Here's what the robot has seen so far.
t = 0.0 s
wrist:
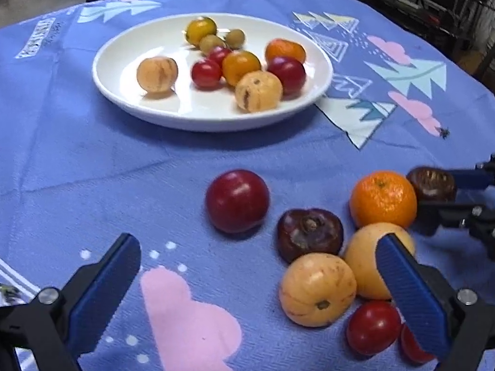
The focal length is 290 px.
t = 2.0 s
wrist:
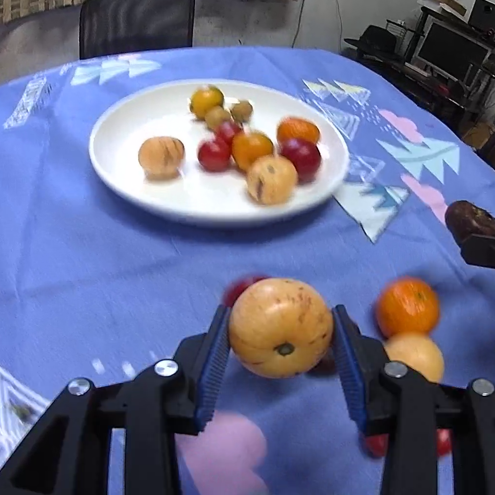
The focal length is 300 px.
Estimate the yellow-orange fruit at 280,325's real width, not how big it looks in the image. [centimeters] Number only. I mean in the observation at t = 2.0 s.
3.9
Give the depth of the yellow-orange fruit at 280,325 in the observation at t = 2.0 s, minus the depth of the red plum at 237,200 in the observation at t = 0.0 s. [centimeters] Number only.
-6.7
